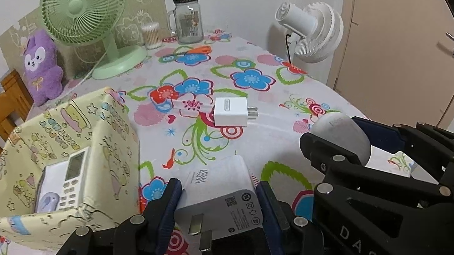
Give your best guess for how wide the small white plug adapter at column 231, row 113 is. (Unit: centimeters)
4.4 cm wide.
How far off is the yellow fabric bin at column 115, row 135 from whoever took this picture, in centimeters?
17.1 cm or so.
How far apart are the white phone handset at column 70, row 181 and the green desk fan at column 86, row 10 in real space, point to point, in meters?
It comes to 0.330 m.
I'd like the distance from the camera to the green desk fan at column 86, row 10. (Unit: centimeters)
Roughly 26.0 cm from the viewpoint.
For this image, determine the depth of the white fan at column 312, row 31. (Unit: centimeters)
The white fan at column 312, row 31 sits about 61.8 cm away.
